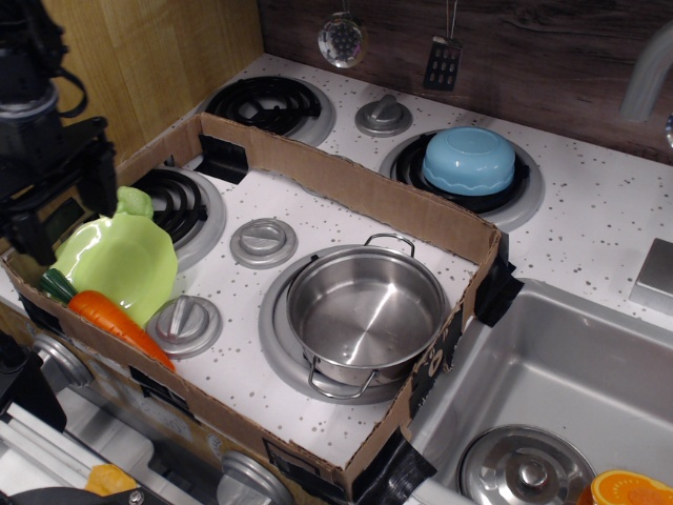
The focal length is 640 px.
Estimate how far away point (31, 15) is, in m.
0.318
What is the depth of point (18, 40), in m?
0.335
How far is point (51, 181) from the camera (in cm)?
40.5
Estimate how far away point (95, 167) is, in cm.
42.0
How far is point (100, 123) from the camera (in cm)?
41.9
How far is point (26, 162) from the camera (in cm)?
37.7
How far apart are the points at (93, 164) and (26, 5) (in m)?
0.123
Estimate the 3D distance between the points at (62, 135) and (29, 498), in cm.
21.1
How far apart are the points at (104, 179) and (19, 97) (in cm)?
8.9
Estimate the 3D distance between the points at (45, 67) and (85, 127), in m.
0.068
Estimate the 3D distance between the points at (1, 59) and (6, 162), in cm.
7.7
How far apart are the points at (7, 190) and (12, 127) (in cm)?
3.7
